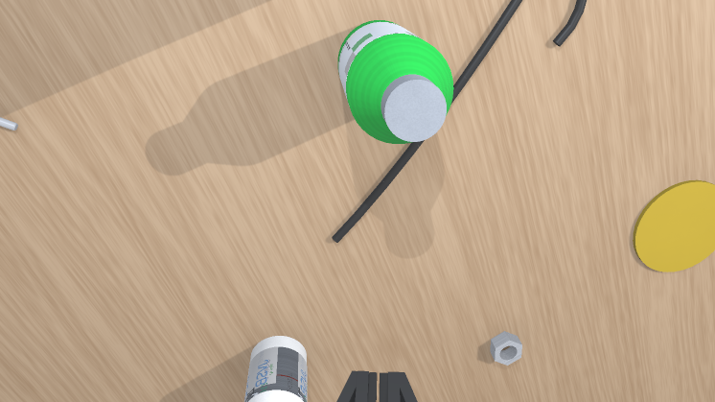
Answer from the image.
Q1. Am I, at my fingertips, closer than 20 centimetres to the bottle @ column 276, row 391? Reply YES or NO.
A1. NO.

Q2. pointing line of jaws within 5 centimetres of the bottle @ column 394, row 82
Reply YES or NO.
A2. NO.

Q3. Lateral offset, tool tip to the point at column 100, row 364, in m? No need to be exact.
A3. Approximately 0.24 metres left.

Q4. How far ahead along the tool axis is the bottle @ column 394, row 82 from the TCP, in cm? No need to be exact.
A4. 13 centimetres more.

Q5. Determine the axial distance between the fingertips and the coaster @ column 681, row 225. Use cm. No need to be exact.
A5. 30 centimetres.

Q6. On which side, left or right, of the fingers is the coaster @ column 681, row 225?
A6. Right, judging by the image.

